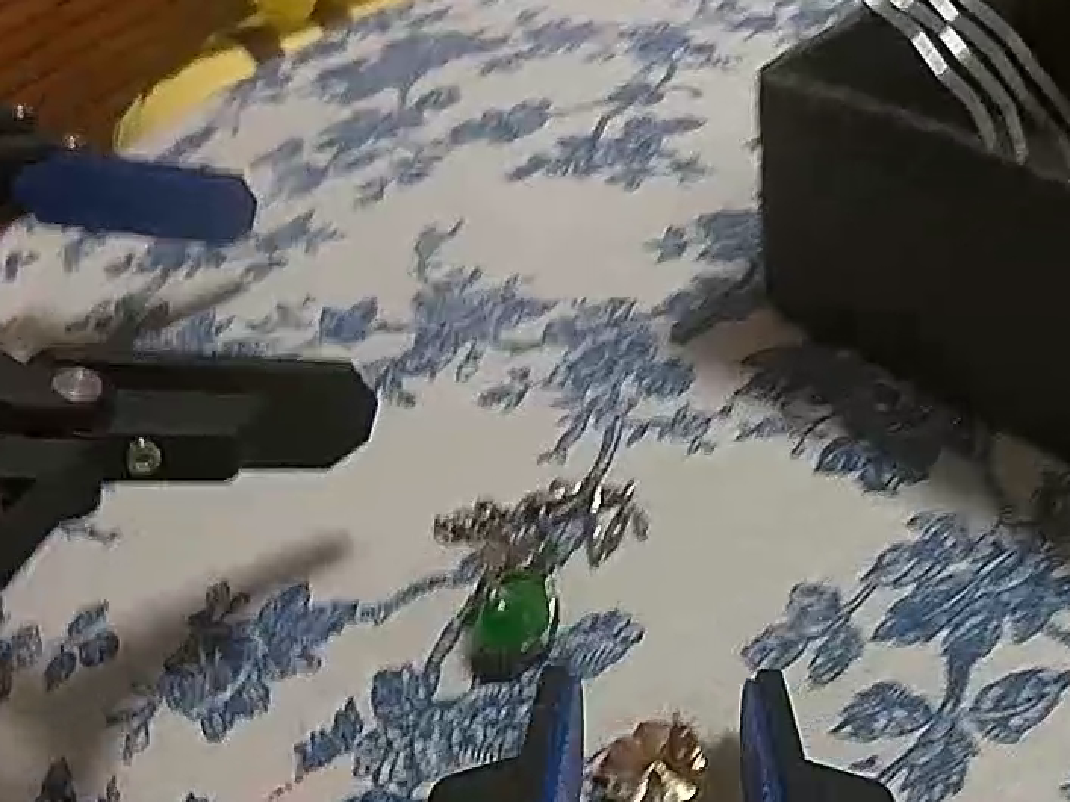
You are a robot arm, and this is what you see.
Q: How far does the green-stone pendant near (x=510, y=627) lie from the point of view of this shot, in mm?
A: 142 mm.
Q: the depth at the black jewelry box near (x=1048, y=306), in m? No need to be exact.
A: 0.14 m.
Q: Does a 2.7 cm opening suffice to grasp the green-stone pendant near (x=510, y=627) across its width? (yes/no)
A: Yes.
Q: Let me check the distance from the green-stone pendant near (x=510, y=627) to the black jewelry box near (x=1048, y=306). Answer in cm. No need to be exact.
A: 10 cm.
